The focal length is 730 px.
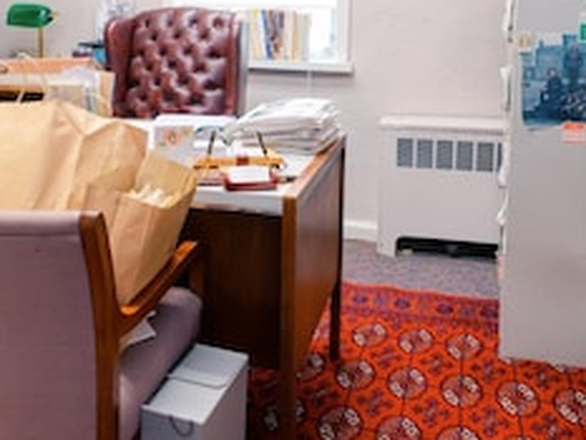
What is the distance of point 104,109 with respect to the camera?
83.6 inches

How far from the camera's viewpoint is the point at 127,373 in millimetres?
1479

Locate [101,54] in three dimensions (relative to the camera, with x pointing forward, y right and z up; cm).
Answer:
(359, -99, 86)

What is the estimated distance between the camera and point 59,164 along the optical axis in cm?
137

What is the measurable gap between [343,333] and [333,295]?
1.12 ft

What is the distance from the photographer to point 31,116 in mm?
1385

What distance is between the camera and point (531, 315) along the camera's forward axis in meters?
2.60

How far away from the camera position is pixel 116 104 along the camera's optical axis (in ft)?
10.6

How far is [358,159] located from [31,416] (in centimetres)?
259

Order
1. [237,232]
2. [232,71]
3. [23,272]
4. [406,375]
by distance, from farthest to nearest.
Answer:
[232,71] → [406,375] → [237,232] → [23,272]

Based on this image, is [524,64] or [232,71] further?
[232,71]

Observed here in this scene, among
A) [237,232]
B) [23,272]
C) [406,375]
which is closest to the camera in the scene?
[23,272]

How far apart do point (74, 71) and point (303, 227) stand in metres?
0.89

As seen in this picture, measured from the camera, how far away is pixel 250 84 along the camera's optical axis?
373 centimetres

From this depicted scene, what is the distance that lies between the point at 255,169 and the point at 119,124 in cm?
49

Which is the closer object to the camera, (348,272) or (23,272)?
(23,272)

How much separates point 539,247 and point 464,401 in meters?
0.56

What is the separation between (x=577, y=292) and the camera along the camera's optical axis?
2.55 metres

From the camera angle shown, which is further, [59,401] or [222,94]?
[222,94]

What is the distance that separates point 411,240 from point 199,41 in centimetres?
142

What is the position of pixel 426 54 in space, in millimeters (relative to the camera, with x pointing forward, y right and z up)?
(3470, 633, 811)

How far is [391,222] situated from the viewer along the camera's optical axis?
139 inches

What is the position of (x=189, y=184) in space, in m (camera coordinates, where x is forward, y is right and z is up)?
(1.50, -0.22, 0.08)
